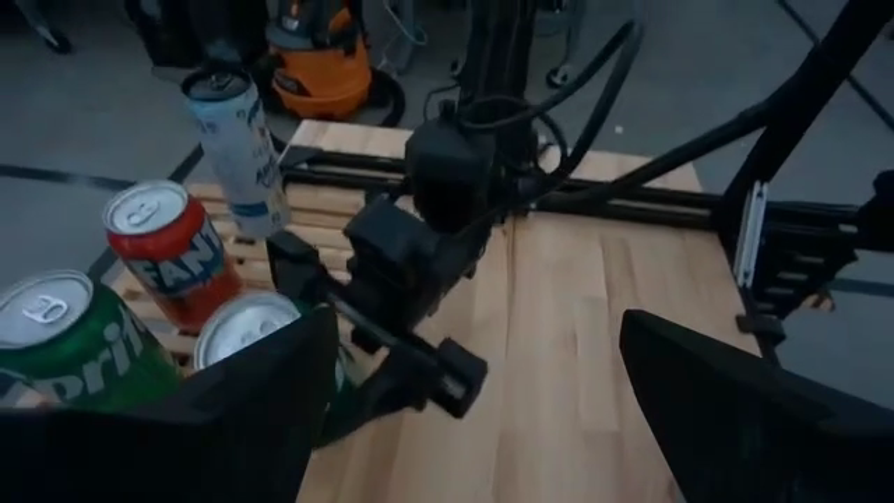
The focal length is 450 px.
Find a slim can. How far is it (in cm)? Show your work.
Position in the image: (218, 90)
Edges: (212, 161), (270, 141)
Apparent size = sqrt((270 - 212)^2 + (161 - 141)^2) = 61 px
Physical size: about 5.1 cm
Distance = focal length * physical size / apparent size = 450 * 5.1 / 61 = 37.6 cm
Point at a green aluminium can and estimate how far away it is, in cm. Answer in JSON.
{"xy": [81, 354], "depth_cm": 25.6}
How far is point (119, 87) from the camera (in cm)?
253.3
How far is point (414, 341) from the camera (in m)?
0.285
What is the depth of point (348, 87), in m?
2.213
